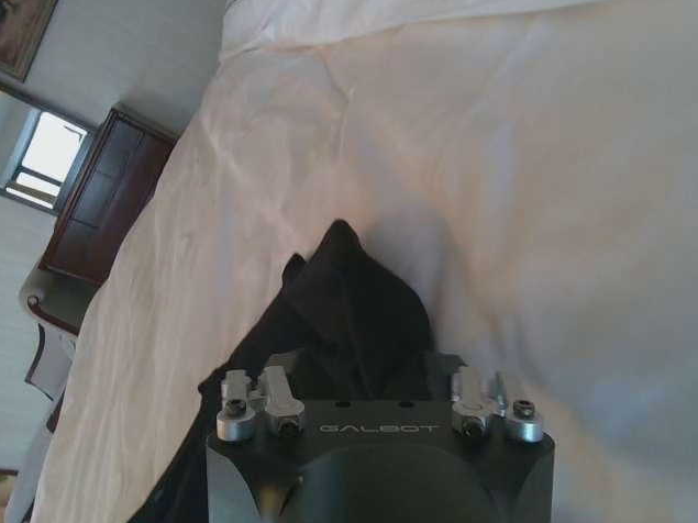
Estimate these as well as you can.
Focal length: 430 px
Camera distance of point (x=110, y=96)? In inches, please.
roughly 113.7 inches
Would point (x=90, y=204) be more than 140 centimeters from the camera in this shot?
yes
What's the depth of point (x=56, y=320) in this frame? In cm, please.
roughly 261.8 centimeters
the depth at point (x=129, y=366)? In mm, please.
roughly 713 millimeters
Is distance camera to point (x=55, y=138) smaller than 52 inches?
no
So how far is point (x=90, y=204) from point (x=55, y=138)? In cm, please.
roughly 58.9 centimeters
